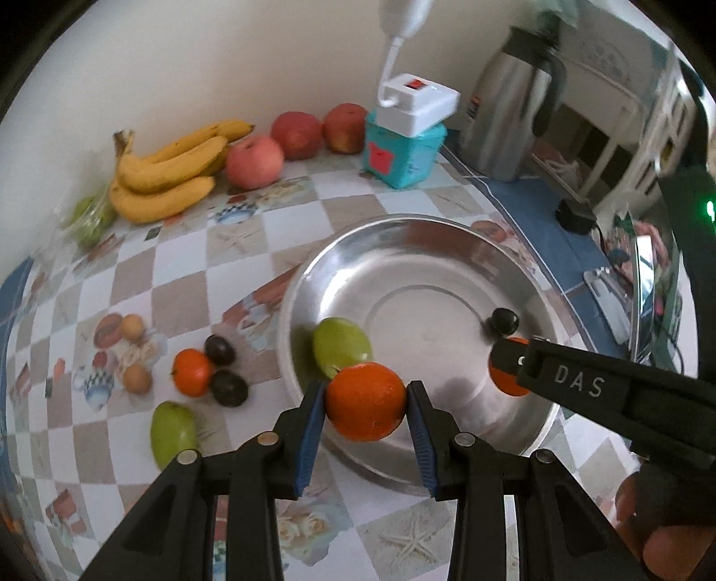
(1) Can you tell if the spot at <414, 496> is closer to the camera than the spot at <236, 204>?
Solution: Yes
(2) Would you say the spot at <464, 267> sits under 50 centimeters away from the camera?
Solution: Yes
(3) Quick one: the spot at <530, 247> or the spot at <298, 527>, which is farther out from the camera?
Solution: spot at <530, 247>
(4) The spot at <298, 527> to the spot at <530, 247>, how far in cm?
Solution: 37.4
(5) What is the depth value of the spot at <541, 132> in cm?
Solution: 24.0
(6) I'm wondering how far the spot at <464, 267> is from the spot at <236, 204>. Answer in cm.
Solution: 26.1
